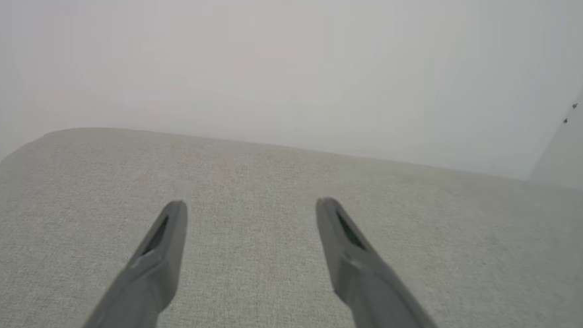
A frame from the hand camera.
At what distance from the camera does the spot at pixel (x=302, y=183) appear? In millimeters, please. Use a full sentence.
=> The spot at pixel (x=302, y=183) is at a depth of 412 mm.
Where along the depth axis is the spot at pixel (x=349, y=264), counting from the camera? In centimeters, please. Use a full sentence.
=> The camera sees the spot at pixel (x=349, y=264) at a depth of 7.9 cm.
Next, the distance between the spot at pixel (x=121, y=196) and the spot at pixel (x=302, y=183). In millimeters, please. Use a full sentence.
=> Taking depth into account, the spot at pixel (x=121, y=196) and the spot at pixel (x=302, y=183) are 214 mm apart.
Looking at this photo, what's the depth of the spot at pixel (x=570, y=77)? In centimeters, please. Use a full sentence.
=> The distance from the camera to the spot at pixel (x=570, y=77) is 73.5 cm.
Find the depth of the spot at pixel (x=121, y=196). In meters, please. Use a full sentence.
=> In this image, the depth of the spot at pixel (x=121, y=196) is roughly 0.327 m.
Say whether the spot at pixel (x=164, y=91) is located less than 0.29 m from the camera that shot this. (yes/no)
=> no
